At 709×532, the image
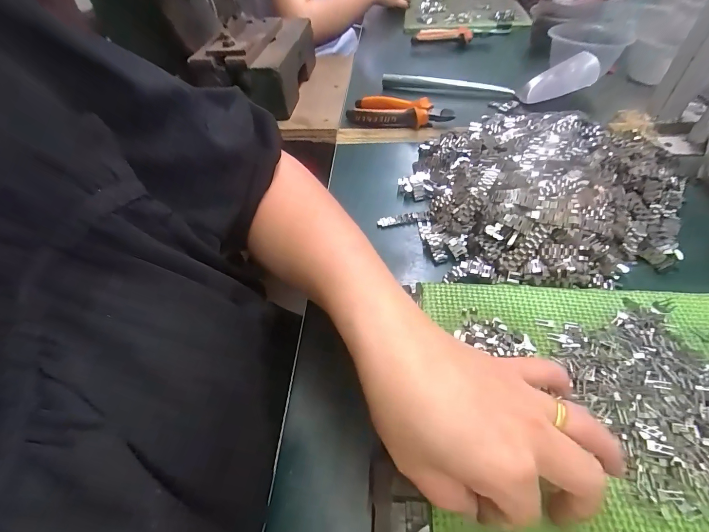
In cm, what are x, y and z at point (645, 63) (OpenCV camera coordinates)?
(47.4, -33.0, 54.8)

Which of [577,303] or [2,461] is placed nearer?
[2,461]

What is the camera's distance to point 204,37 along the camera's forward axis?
0.60 m

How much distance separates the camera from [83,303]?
0.464 ft

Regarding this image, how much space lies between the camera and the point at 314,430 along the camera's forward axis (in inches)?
9.14

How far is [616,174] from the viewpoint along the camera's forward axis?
0.35 m

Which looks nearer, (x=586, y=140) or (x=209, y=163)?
(x=209, y=163)

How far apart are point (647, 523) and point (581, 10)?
2.520ft

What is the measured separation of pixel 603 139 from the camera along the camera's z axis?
14.67 inches

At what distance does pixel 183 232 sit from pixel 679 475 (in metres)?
0.32

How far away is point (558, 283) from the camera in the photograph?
11.44 inches

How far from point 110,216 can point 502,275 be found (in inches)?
11.36

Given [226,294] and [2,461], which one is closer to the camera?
[2,461]

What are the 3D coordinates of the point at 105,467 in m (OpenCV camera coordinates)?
(-0.086, 0.069, 0.116)

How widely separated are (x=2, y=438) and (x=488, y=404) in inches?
7.33

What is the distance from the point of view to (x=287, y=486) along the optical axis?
212mm

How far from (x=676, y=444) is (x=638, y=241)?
0.592ft

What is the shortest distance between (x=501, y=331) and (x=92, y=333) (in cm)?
25.5

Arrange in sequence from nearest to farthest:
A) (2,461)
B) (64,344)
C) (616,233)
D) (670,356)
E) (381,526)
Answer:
(2,461)
(64,344)
(381,526)
(670,356)
(616,233)

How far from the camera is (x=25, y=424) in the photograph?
4.64 inches

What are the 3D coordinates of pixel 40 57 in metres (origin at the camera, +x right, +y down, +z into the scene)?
(-0.140, -0.093, 0.150)

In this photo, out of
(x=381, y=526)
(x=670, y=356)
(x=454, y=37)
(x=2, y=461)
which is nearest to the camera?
(x=2, y=461)

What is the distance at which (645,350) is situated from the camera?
24.4 centimetres
